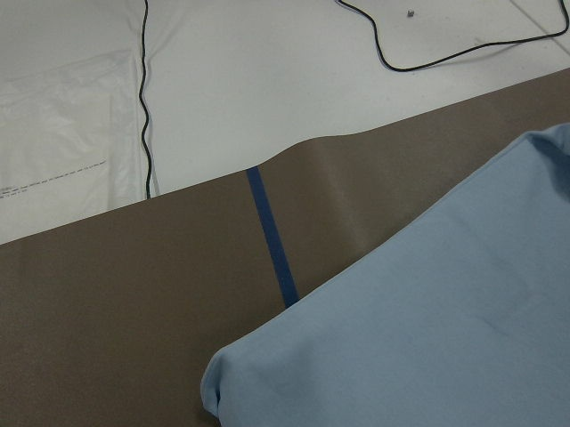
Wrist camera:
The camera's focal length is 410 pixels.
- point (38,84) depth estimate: 61.3 centimeters
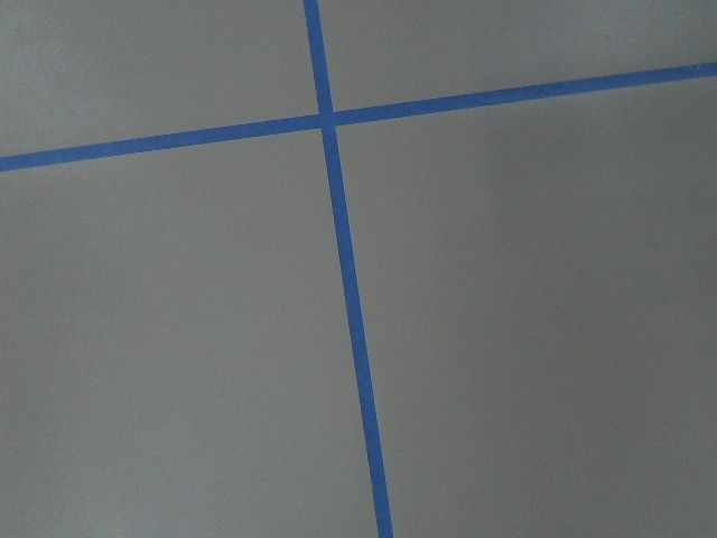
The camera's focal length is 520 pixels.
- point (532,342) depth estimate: 36.3 centimeters
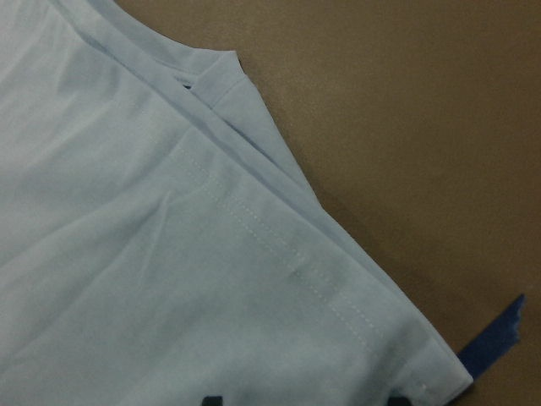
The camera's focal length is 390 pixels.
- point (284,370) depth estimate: 15.9 centimeters
